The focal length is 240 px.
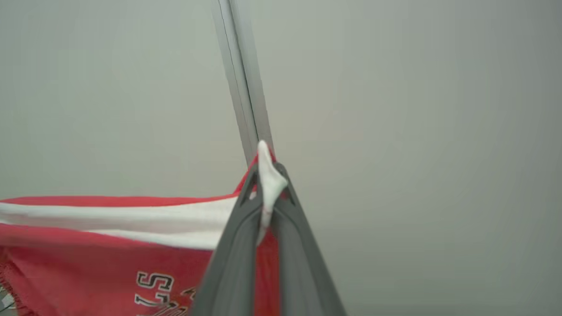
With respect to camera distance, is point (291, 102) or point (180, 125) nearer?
point (291, 102)

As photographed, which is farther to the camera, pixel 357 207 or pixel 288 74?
pixel 357 207

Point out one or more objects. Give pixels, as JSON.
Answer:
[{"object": "garment", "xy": [86, 265]}]

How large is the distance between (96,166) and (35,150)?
21.2 centimetres

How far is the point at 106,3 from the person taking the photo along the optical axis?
47.0 cm

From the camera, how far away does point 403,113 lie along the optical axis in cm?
45.4

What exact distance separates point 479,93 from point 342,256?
44.4cm

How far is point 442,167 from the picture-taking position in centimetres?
47.6

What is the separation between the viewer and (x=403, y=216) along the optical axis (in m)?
0.522

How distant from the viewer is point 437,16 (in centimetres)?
39.4

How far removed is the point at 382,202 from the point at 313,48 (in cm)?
35.2

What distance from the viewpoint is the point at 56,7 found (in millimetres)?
485

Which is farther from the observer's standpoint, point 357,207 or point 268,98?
point 357,207

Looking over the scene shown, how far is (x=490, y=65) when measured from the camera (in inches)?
15.94

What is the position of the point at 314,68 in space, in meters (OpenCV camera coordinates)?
(0.064, -0.173, 0.453)

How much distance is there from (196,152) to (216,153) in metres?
0.052

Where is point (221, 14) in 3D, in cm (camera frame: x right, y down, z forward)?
(-11.9, -28.8, 45.7)

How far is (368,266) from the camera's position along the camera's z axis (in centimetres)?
57.8
